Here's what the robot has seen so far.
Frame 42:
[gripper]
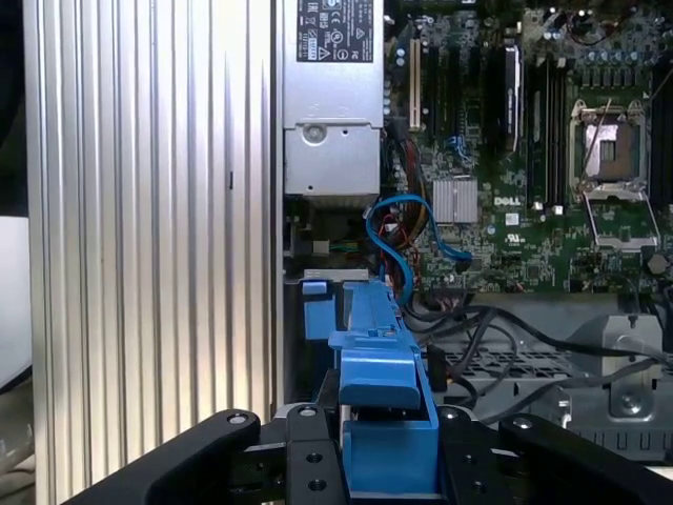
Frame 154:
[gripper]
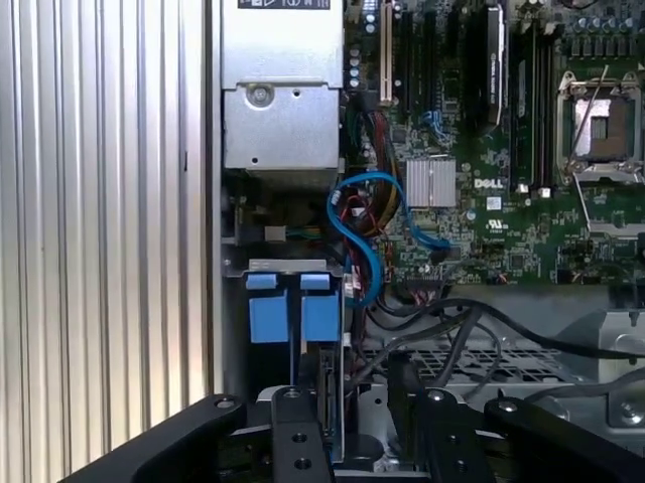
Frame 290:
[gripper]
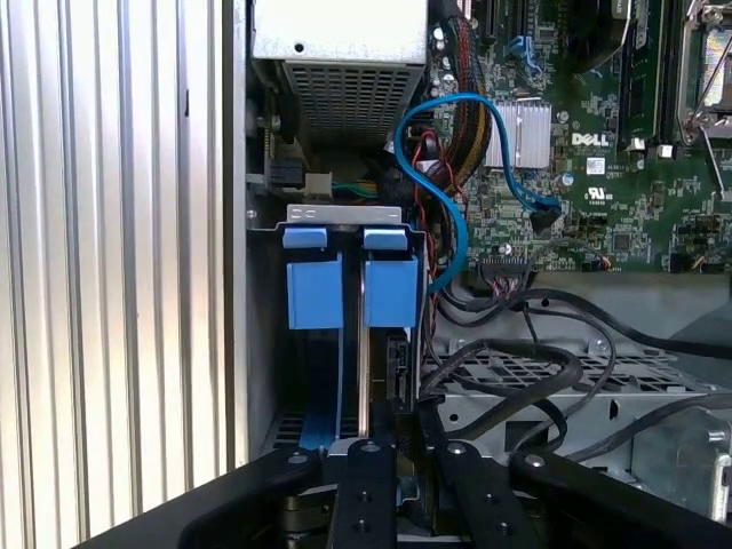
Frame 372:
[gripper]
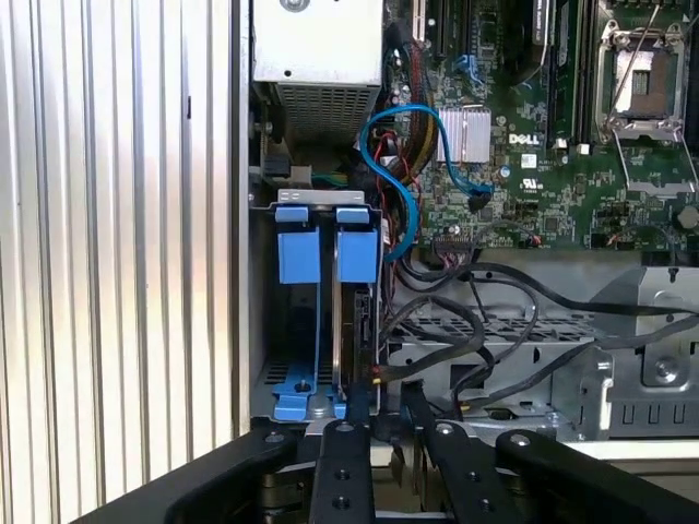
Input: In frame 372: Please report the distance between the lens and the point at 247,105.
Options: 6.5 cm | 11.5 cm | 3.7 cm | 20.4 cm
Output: 20.4 cm
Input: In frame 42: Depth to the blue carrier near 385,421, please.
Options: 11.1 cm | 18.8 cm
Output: 11.1 cm
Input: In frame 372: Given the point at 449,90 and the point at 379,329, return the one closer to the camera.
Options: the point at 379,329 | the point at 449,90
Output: the point at 379,329
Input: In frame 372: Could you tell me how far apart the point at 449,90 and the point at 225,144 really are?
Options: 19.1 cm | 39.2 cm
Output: 19.1 cm
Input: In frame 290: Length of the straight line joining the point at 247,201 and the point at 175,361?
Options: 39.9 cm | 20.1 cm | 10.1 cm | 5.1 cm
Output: 20.1 cm
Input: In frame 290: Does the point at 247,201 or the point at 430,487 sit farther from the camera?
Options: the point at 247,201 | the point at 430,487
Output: the point at 247,201
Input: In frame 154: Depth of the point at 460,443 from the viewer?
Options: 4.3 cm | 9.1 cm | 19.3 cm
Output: 9.1 cm
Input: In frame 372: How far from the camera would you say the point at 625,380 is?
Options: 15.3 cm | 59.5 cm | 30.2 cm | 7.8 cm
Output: 30.2 cm
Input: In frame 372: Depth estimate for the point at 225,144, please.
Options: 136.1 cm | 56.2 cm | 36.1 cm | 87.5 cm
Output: 36.1 cm
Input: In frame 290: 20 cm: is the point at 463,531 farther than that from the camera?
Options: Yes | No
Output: No
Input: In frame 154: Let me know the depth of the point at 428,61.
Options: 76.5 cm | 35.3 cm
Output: 35.3 cm
